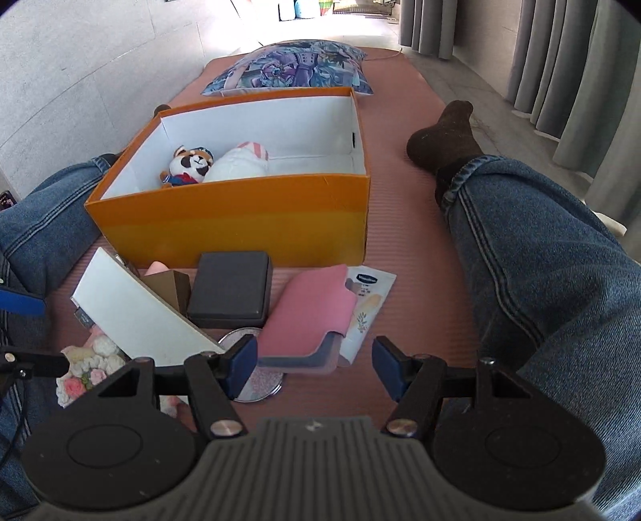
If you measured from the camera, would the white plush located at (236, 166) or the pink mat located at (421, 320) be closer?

pink mat

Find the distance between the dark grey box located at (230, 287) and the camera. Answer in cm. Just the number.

27.4

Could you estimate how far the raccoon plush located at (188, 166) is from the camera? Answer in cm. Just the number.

37.0

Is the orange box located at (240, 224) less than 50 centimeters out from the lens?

yes

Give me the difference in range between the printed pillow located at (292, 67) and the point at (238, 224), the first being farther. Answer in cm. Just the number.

22.8

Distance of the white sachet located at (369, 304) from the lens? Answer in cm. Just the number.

27.3

